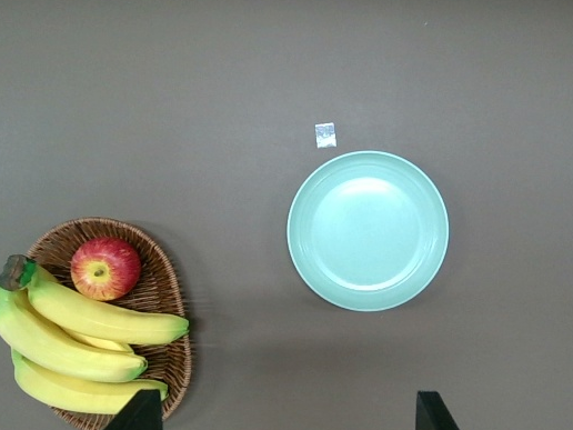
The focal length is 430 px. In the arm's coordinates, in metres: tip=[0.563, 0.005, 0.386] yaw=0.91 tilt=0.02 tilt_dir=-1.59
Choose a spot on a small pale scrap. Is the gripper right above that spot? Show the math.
Small pale scrap: at (325, 131)
Going straight down, the gripper lands at: (315, 256)
Error right in the image ≈ 0.016 m
Error up in the image ≈ 0.155 m
Image right, in the arm's axes = (cos(yaw), sin(yaw)) = (cos(0.91), sin(0.91)) = (0.614, 0.790)
Image up, in the arm's axes = (-sin(yaw), cos(yaw)) = (-0.790, 0.614)
Move = error right × image right + error up × image up = 0.016 × (0.614, 0.790) + 0.155 × (-0.790, 0.614) = (-0.113, 0.108) m
New position = tip + move = (0.563, 0.005) + (-0.113, 0.108) = (0.450, 0.113) m
Distance to move = √((-0.113)² + 0.108²) = 0.156 m
Lined up (within 0.02 m)? 0.156 ≥ 0.02, so no
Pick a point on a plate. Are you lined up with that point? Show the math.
Plate: at (367, 221)
Going straight down, the gripper lands at: (315, 256)
Error right in the image ≈ 0.065 m
Error up in the image ≈ 0.042 m
Image right, in the arm's axes = (cos(yaw), sin(yaw)) = (cos(0.91), sin(0.91)) = (0.614, 0.790)
Image up, in the arm's axes = (-sin(yaw), cos(yaw)) = (-0.790, 0.614)
Move = error right × image right + error up × image up = 0.065 × (0.614, 0.790) + 0.042 × (-0.790, 0.614) = (0.007, 0.077) m
New position = tip + move = (0.563, 0.005) + (0.007, 0.077) = (0.570, 0.082) m
Distance to move = √(0.007² + 0.077²) = 0.077 m
Lined up (within 0.02 m)? 0.077 ≥ 0.02, so no
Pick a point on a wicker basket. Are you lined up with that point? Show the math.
Wicker basket: at (154, 293)
Going straight down, the gripper lands at: (315, 256)
Error right in the image ≈ -0.206 m
Error up in the image ≈ -0.045 m
Image right, in the arm's axes = (cos(yaw), sin(yaw)) = (cos(0.91), sin(0.91)) = (0.614, 0.790)
Image up, in the arm's axes = (-sin(yaw), cos(yaw)) = (-0.790, 0.614)
Move = error right × image right + error up × image up = -0.206 × (0.614, 0.790) + (-0.045) × (-0.790, 0.614) = (-0.091, -0.190) m
New position = tip + move = (0.563, 0.005) + (-0.091, -0.190) = (0.472, -0.185) m
Distance to move = √((-0.091)² + (-0.190)²) = 0.211 m
Lined up (within 0.02 m)? 0.211 ≥ 0.02, so no
